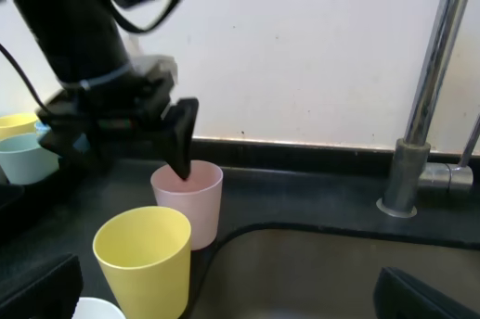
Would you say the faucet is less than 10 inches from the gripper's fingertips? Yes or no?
No.
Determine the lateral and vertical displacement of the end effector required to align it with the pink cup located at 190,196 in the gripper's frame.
Left: 1.6 inches, down: 3.5 inches.
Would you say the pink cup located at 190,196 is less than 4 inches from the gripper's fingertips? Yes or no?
No.
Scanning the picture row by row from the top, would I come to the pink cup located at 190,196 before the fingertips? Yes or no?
Yes.
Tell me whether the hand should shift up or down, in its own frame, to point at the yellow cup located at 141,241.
Down.
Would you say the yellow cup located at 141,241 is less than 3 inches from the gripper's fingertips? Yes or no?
No.
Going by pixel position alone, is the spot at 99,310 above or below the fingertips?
Below.
